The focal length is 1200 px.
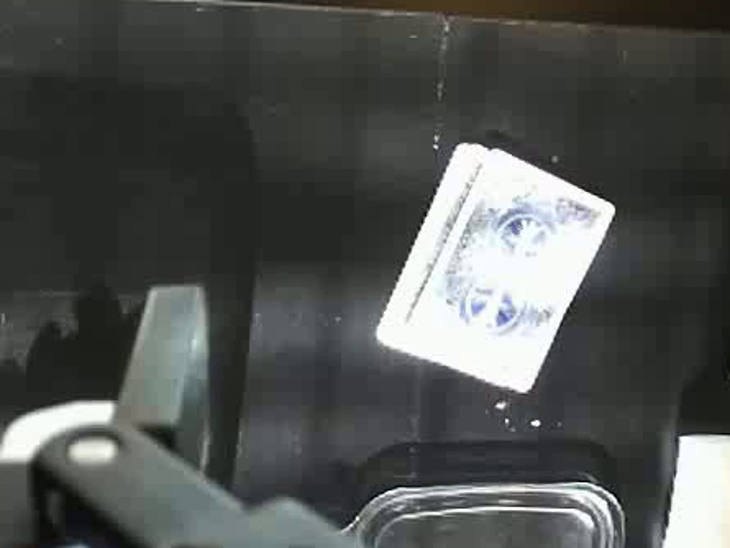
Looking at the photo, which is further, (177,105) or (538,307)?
(538,307)

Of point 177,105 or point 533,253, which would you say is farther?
point 533,253

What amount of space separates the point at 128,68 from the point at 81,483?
36.9cm

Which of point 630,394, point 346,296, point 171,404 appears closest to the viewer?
point 171,404

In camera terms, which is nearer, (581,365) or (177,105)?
(177,105)

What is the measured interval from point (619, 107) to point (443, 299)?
0.360 feet

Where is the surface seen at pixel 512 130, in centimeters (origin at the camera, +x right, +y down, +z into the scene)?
(6.1, -6.0, 50.1)

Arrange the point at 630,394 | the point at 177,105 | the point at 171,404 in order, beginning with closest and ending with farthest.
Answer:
the point at 171,404 < the point at 177,105 < the point at 630,394

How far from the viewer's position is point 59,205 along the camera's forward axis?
46.4 cm

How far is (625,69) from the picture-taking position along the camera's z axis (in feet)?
1.661

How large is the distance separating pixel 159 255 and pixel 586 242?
181 mm

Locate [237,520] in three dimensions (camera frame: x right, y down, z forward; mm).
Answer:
(-10, 20, 99)

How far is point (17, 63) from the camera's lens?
0.450 meters

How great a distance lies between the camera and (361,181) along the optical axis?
19.29 inches

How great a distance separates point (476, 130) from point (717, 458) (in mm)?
188

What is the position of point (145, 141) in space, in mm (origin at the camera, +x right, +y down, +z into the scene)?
(-87, -52, 467)

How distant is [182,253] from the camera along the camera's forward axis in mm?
480

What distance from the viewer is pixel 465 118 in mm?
495

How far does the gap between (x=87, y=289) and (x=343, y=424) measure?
12.1cm

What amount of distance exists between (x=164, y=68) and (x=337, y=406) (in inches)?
6.19

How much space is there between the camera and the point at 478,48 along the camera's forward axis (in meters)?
0.490

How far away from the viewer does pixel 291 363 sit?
0.500 m

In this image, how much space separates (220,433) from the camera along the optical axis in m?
0.499
